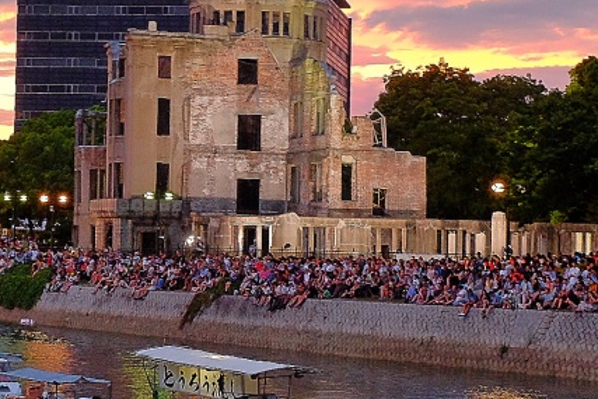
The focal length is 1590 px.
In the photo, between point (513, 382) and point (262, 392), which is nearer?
point (262, 392)

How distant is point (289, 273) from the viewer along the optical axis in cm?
7035

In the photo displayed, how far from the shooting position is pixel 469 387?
177 feet

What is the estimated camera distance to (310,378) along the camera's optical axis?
184ft

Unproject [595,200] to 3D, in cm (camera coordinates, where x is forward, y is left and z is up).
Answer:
(7040, -1317, -6)

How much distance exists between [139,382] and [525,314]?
1407 cm

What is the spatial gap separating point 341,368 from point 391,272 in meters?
7.97

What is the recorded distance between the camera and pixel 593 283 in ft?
181

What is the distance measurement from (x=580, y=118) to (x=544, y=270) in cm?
1244

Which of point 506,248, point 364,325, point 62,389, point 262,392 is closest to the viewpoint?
point 262,392

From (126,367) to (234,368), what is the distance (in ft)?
78.0

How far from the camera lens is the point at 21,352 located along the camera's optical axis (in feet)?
224

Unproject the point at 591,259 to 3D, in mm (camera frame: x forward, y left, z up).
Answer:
(61204, -11284, -2322)

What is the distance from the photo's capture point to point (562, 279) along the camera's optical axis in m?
57.4

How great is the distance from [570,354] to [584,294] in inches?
85.5

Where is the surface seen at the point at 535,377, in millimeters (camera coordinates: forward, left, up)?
(55991, -8341, -6268)

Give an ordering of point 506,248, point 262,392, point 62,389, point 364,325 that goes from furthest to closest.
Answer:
point 506,248, point 364,325, point 62,389, point 262,392

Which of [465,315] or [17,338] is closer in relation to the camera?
[465,315]

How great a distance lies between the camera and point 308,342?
216 feet

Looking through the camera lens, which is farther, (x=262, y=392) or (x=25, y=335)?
(x=25, y=335)

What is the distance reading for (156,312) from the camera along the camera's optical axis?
248 feet

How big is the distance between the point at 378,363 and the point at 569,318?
901 cm

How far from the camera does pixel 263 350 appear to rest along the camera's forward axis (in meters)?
67.1
